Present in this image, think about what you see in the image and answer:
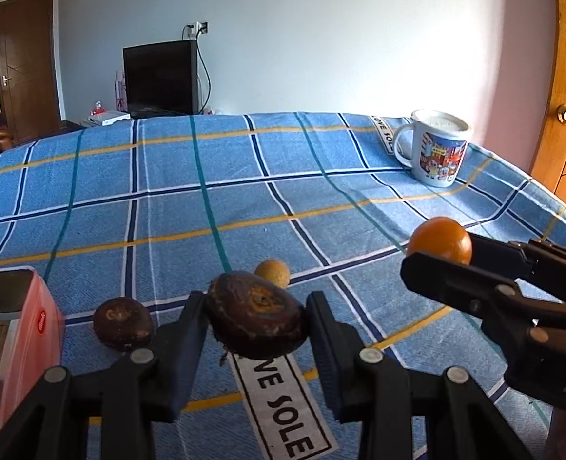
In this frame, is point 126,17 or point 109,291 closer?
point 109,291

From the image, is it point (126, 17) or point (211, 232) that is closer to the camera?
point (211, 232)

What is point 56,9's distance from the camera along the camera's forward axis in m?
2.244

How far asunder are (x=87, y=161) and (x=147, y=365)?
12.91 inches

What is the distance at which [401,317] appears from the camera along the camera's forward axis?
198 millimetres

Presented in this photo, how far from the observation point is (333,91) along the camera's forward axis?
1.186 m

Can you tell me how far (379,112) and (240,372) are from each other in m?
1.191

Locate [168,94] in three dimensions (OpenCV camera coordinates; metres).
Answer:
(-0.654, -0.789, 1.516)

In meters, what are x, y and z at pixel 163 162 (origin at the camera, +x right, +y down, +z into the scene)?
(-0.141, -0.081, 0.328)

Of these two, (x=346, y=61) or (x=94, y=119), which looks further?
(x=94, y=119)

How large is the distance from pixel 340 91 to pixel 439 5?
23.10 inches

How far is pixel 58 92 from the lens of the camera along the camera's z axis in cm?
294.6

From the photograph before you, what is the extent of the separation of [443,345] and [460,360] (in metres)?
0.018

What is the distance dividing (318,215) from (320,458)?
0.745ft

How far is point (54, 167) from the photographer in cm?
28.2

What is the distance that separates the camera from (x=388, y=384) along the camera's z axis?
0.222ft

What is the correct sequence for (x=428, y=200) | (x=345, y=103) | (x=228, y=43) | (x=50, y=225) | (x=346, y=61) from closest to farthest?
(x=50, y=225)
(x=428, y=200)
(x=346, y=61)
(x=345, y=103)
(x=228, y=43)

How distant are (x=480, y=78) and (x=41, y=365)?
4.162ft

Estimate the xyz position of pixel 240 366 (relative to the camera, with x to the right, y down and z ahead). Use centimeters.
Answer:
(-2.4, 8.0, 16.0)

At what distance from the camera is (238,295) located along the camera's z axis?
0.351ft

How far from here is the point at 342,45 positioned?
3.463 feet

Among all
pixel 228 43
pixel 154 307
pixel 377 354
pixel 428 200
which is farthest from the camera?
pixel 228 43

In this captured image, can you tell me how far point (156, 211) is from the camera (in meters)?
0.284
